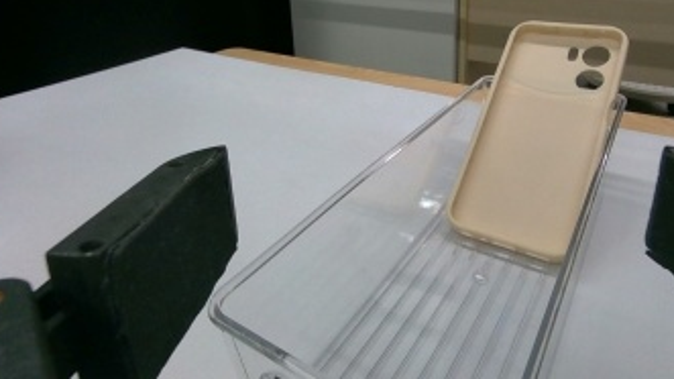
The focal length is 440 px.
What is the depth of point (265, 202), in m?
0.32
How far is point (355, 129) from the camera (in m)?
0.42
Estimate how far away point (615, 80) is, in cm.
28.4
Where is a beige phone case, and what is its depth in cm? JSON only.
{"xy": [534, 155], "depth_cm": 27.9}
